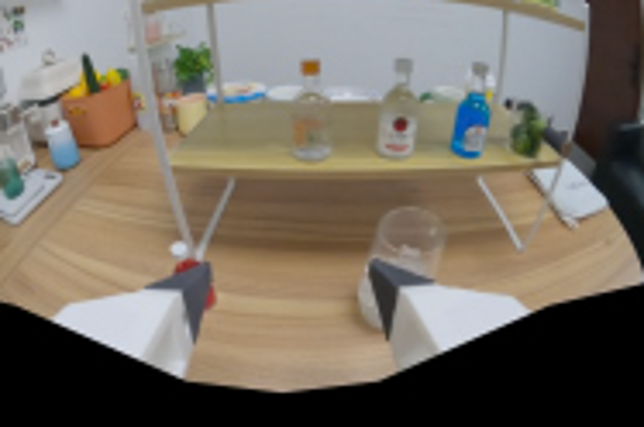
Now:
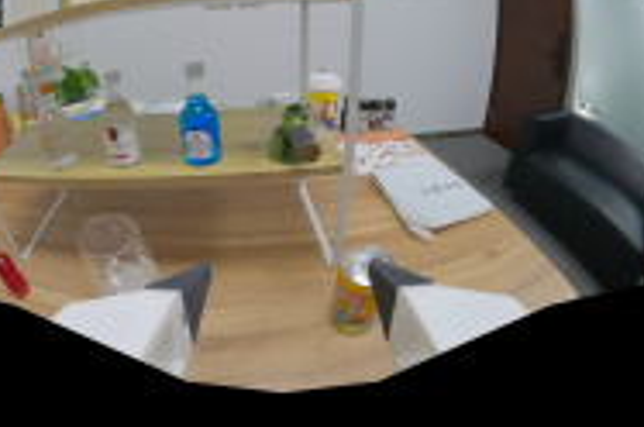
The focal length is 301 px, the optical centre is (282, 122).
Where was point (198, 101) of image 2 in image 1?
[478, 98]
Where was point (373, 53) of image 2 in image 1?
[482, 48]
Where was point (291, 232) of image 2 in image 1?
[483, 219]
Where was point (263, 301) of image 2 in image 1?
[479, 281]
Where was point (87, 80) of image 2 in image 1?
[206, 60]
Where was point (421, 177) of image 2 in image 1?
[563, 174]
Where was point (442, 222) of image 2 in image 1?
[582, 213]
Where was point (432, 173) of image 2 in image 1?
[569, 172]
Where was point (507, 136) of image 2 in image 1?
[593, 143]
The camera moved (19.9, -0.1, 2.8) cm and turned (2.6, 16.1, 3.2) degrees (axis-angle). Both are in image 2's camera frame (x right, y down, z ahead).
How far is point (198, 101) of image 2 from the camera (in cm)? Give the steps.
Match in image 1: (478, 98)
Lens distortion: too large to triangulate
Depth ≈ 27.7 cm
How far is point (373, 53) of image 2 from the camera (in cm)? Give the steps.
Match in image 1: (482, 48)
Lens distortion: too large to triangulate
Depth ≈ 217.8 cm
